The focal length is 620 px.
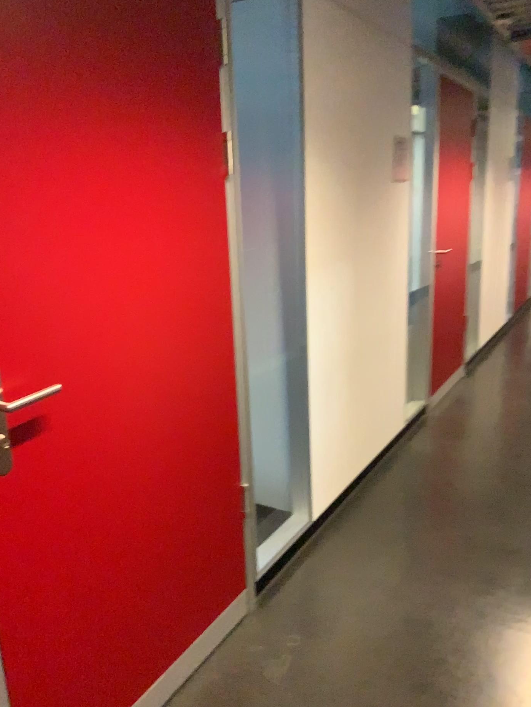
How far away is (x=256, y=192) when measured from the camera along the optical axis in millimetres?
2447

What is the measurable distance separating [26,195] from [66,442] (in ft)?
1.79

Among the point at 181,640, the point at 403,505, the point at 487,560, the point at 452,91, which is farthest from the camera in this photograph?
the point at 452,91

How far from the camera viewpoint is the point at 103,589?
1550 mm

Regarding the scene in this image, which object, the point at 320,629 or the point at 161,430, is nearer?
the point at 161,430

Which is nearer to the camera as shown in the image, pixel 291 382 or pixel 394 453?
pixel 291 382

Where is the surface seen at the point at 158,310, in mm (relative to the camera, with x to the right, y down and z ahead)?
(-283, -115, 1631)

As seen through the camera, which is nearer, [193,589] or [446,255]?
[193,589]

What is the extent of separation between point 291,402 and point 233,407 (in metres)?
0.58

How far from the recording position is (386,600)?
2.23 m

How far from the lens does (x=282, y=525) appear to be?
266cm

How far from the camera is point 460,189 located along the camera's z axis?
14.2ft

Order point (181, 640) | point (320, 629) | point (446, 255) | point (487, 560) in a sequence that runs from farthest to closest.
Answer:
point (446, 255) → point (487, 560) → point (320, 629) → point (181, 640)

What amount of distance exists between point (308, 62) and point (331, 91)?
21cm

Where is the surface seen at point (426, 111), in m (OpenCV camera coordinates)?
(0.93, -1.40, 3.53)

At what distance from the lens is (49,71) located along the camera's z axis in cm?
125

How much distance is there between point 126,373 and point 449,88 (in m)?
3.20

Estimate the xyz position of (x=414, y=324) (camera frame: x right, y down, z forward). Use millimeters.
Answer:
(892, -173, 3672)

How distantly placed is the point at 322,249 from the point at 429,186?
1556mm

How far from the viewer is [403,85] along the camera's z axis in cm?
308

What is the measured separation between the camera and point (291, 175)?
229 centimetres

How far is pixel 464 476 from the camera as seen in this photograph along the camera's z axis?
3.17 meters

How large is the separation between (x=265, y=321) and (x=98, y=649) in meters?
1.40
